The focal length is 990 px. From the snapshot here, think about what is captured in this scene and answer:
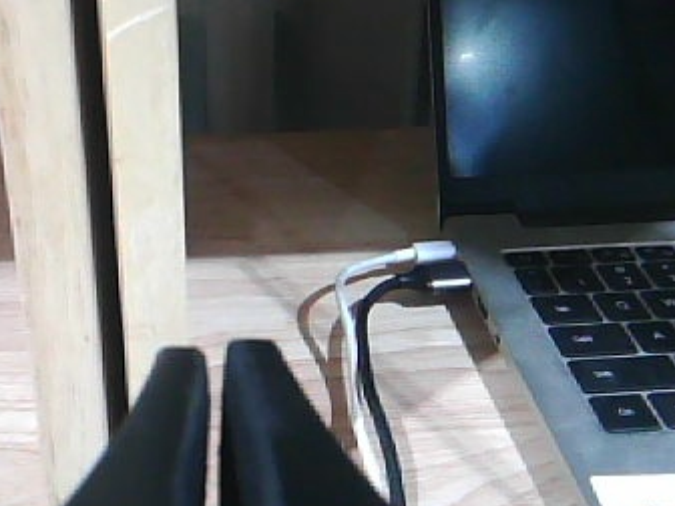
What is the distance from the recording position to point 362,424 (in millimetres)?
347

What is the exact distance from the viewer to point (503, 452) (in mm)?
355

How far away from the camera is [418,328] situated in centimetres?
41.2

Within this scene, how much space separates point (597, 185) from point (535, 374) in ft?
0.429

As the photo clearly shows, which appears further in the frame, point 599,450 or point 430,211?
point 430,211

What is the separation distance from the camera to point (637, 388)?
0.367 m

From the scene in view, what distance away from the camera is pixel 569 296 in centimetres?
41.2

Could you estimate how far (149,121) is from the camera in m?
0.233

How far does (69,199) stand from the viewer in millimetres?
237

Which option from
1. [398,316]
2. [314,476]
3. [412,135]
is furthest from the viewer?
[412,135]

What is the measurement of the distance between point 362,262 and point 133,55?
0.214 meters

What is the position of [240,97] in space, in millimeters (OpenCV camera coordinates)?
(-62, -100, 633)

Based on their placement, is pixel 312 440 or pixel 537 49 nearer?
pixel 312 440

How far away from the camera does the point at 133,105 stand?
230 millimetres

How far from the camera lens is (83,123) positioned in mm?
230

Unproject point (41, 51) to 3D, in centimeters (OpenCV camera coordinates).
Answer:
(-6.7, -4.5, 21.6)

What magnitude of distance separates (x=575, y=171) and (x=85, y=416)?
10.78 inches

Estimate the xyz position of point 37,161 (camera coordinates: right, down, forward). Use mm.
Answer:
(-71, -21, 229)

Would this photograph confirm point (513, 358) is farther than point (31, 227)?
Yes

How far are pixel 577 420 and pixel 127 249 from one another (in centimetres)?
17.7

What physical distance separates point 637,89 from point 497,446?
0.636 feet

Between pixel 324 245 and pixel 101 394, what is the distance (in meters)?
0.205

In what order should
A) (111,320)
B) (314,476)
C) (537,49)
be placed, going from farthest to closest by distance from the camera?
1. (537,49)
2. (111,320)
3. (314,476)
